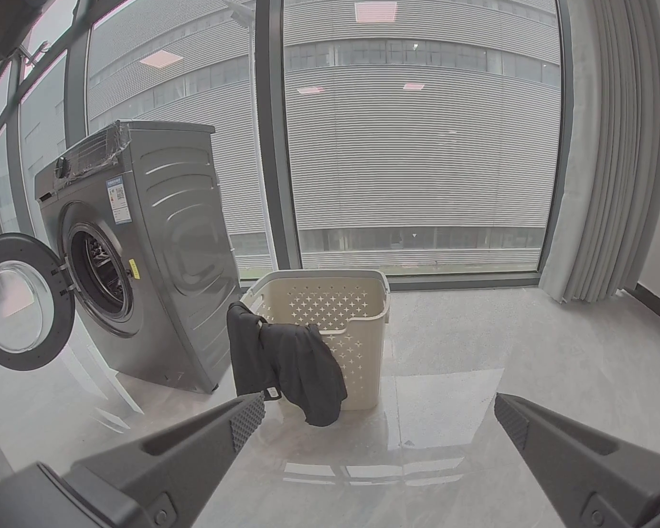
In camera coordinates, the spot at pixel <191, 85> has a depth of 41.7 inches.
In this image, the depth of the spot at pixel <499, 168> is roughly 40.0 inches.
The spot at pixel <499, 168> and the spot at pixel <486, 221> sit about 11.3 inches from each other.
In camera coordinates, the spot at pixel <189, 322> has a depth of 27.5 inches.
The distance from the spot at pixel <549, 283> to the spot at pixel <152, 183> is 65.2 inches.
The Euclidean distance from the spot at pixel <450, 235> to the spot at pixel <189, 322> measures 47.7 inches.
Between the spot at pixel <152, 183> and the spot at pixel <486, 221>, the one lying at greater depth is the spot at pixel <486, 221>.
